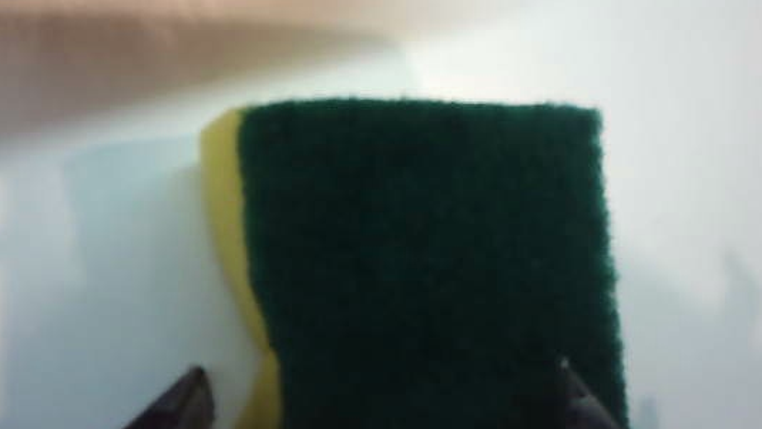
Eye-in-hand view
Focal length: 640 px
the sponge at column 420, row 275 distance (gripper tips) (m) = 0.018
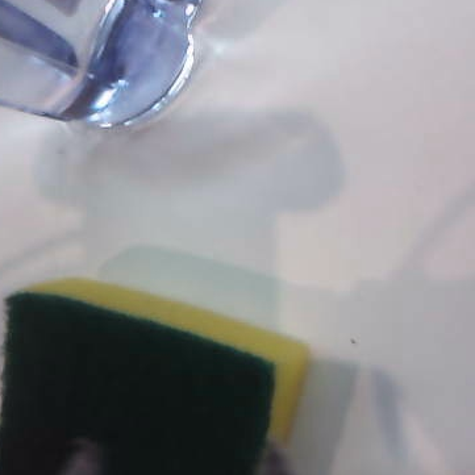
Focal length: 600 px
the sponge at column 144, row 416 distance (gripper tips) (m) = 0.042
